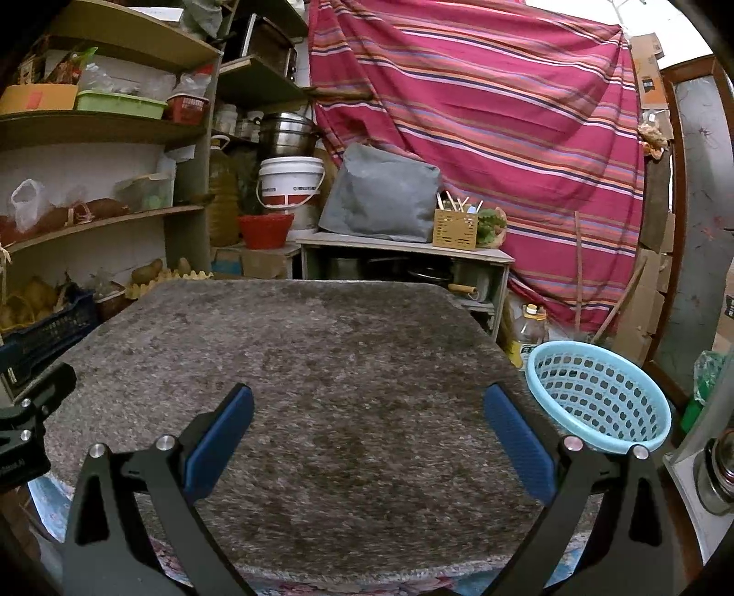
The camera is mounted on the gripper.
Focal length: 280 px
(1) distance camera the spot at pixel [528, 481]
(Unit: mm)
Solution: Approximately 64 mm.
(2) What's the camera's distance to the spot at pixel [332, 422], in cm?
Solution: Approximately 24.6 cm.
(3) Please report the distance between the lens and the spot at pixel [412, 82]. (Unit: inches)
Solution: Approximately 40.1 in.
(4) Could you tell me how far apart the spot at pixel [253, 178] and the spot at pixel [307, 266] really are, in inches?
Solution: Approximately 22.7 in.
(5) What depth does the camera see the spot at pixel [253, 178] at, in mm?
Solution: Approximately 1175 mm.
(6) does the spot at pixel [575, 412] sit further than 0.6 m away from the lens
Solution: Nope.
